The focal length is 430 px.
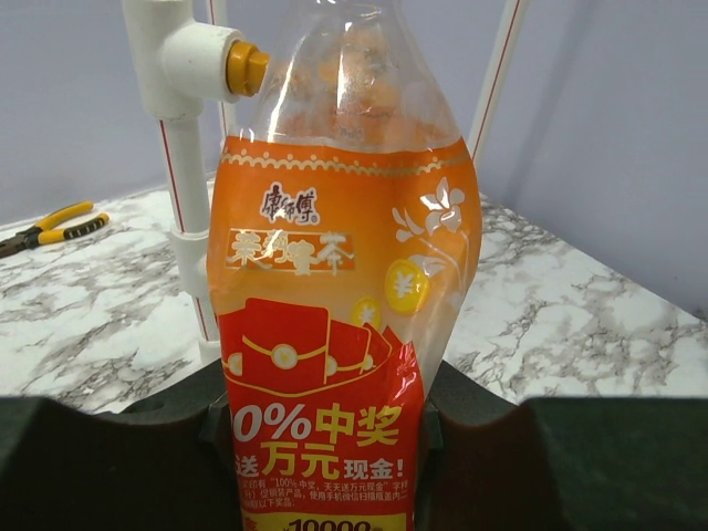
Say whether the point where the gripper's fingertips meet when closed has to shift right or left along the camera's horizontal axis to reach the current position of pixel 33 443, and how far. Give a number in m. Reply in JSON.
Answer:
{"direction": "left", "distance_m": 0.019}

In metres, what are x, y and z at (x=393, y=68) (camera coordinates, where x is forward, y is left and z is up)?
(0.088, -0.007, 0.042)

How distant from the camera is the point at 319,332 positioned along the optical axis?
0.072 meters

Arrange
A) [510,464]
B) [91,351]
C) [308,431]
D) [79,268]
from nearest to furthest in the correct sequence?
[510,464] → [308,431] → [91,351] → [79,268]

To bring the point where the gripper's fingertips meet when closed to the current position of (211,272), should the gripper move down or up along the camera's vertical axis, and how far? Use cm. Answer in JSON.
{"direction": "up", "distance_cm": 1.9}

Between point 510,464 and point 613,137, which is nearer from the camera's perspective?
point 510,464

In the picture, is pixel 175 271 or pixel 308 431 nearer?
pixel 308 431

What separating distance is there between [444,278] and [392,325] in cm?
1.5

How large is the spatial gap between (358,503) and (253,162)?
63 millimetres

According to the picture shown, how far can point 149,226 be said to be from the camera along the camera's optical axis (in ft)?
1.951

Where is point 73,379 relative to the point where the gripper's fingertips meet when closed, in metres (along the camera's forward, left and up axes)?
(0.257, 0.263, -0.084)

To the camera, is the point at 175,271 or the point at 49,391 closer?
the point at 49,391

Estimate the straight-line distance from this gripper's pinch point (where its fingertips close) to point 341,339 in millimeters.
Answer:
77

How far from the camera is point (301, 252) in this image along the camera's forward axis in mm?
72

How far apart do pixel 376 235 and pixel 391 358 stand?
0.022 m

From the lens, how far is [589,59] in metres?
0.600

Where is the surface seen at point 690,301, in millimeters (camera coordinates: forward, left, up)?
(617, -479, -44)

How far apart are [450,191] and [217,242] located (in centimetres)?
4.6

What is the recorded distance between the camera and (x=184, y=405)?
76 mm

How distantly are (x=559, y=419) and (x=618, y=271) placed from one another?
0.757 m

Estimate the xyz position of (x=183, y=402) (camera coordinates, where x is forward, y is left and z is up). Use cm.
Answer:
(7.7, 3.1, -2.3)

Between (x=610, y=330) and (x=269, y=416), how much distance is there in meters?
0.570

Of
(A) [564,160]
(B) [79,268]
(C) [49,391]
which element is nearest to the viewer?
(C) [49,391]

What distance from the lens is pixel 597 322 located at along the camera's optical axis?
546mm

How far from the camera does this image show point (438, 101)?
0.304ft

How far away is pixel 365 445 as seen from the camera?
0.074 metres

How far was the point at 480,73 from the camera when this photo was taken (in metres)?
0.731
